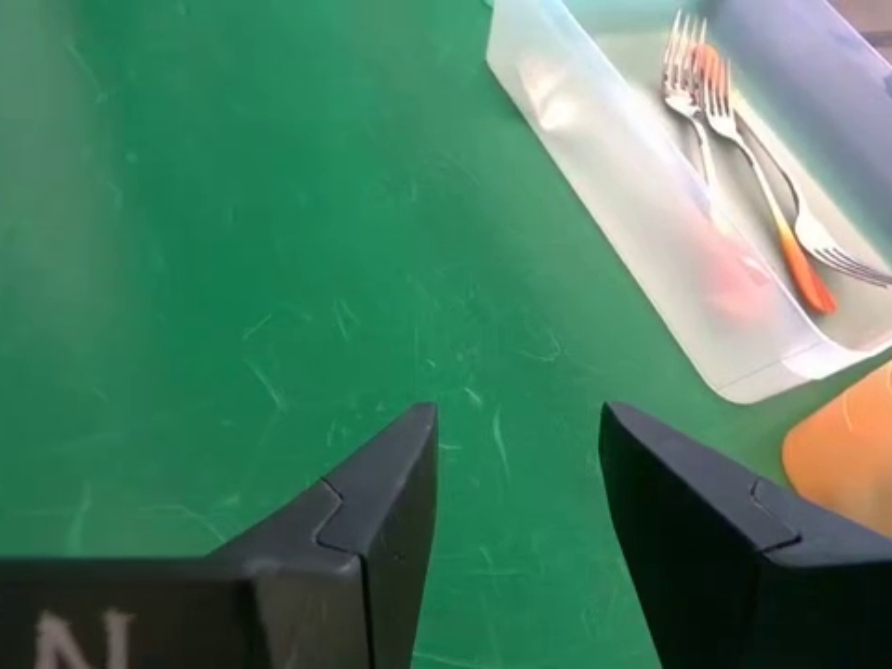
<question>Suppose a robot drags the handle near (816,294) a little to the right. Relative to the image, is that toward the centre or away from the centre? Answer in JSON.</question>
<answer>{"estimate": "away from the centre"}</answer>
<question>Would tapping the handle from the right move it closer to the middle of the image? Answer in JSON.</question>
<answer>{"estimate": "yes"}</answer>
